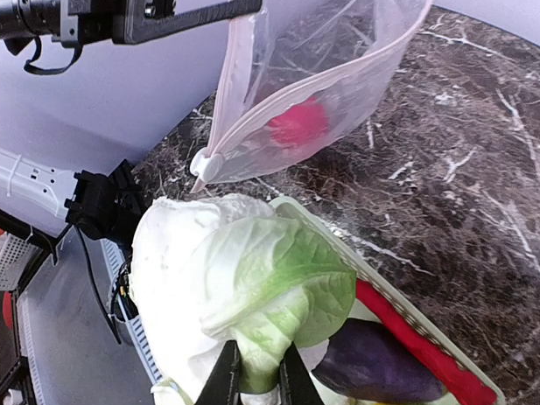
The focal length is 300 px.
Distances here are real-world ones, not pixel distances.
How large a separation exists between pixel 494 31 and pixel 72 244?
0.976 meters

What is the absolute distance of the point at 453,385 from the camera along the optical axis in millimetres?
165

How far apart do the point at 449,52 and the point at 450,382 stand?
48.5 cm

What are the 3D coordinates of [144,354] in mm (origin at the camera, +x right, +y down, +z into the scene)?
(-182, 225, 376)

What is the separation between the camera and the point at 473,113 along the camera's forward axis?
0.343 metres

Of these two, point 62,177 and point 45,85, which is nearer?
point 62,177

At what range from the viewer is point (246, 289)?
0.085 m

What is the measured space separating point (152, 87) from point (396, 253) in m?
0.553

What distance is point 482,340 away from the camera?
0.758 feet

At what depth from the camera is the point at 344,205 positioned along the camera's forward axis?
36.8 centimetres

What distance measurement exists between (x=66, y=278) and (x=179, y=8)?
2.015ft

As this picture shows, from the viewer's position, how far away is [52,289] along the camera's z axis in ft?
1.780

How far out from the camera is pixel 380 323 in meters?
0.243

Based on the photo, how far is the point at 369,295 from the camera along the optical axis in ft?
0.824

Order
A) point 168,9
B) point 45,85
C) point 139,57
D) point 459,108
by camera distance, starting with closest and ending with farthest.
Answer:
point 168,9
point 459,108
point 45,85
point 139,57

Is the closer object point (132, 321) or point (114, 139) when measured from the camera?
point (132, 321)

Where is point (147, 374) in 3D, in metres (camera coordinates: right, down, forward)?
(-0.174, 0.249, 0.358)

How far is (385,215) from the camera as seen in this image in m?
0.339

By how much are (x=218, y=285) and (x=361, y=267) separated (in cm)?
18.8

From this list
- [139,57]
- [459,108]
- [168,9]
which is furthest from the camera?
[139,57]

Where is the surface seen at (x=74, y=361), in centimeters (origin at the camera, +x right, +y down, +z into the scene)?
(-36.1, 29.9, 42.2)

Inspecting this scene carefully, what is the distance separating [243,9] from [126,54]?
0.473 m

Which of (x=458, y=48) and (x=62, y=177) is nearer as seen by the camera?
(x=62, y=177)
